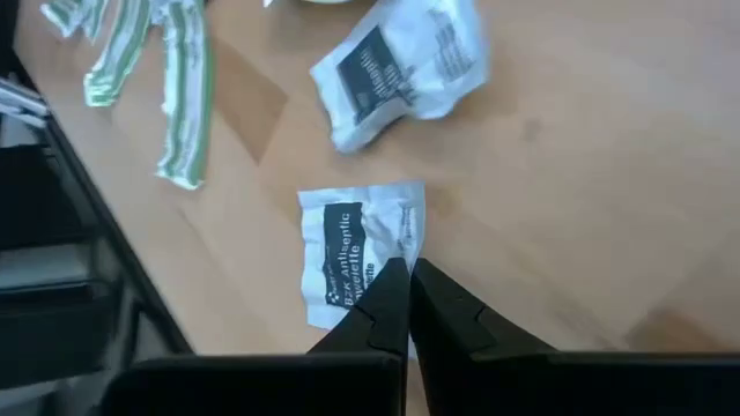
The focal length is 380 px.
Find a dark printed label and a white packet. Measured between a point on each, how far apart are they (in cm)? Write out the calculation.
Dark printed label: pixel (342, 229), depth ≈ 12.4 cm
White packet: pixel (363, 221), depth ≈ 11.9 cm
Difference across the image ≈ 0.8 cm
Depth difference = 12.4 - 11.9 = 0.5 cm
Straight-line distance = sqrt(difference across the image^2 + depth difference^2) = sqrt(0.8^2 + 0.5^2) = 0.9 cm
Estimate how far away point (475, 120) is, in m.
0.100
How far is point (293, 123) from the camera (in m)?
0.139
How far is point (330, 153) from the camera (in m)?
0.129
